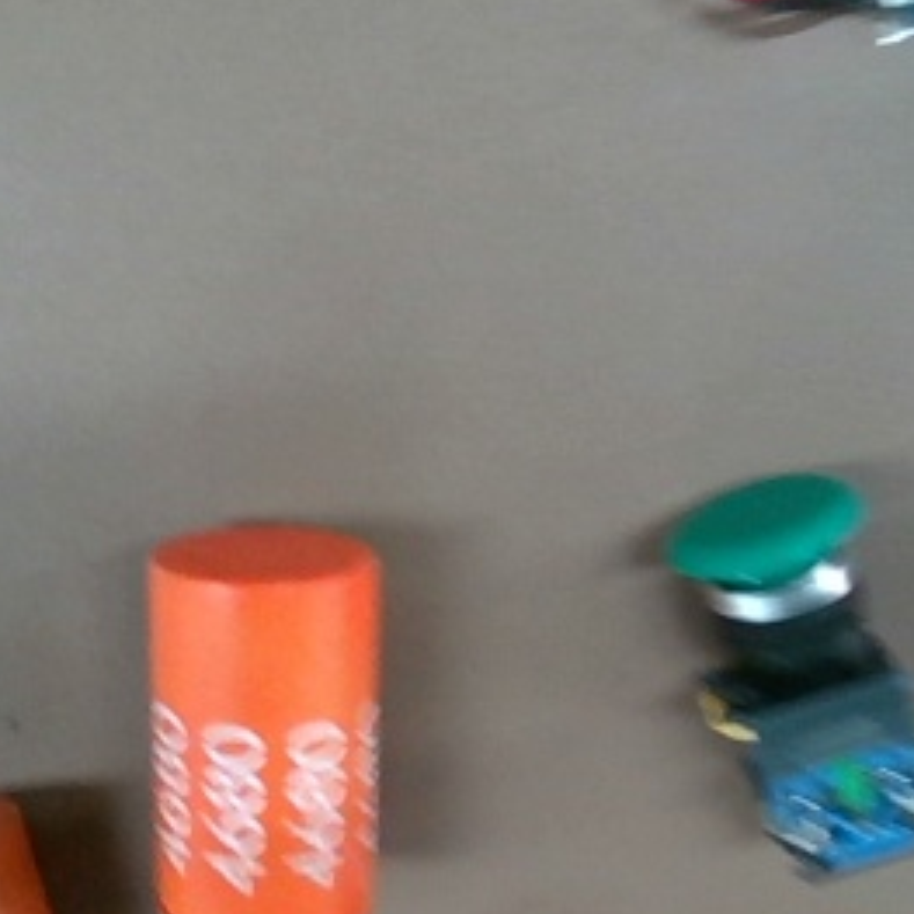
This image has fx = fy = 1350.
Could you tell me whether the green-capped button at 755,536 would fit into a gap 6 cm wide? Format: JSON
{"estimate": true}
